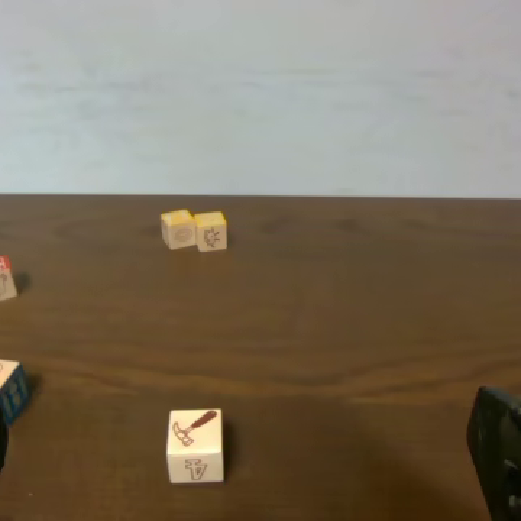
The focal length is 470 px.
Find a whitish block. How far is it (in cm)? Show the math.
Position in the image: (178, 225)
Edge pixels: (176, 212), (181, 246)
Apparent size = sqrt((181 - 176)^2 + (246 - 212)^2) = 34 px
Actual size: about 3.6 cm
Depth = focal length * actual size / apparent size = 470 * 3.6 / 34 = 49.8 cm
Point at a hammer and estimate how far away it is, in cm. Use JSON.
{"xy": [181, 433], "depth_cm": 25.8}
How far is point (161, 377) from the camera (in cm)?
33.5
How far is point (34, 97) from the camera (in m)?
0.565
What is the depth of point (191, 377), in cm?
33.4
